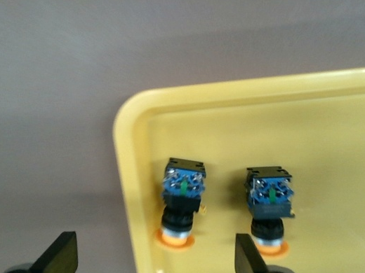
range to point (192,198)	233 mm
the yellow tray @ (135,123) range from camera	219 mm
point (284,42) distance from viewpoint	230 mm
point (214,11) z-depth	224 mm
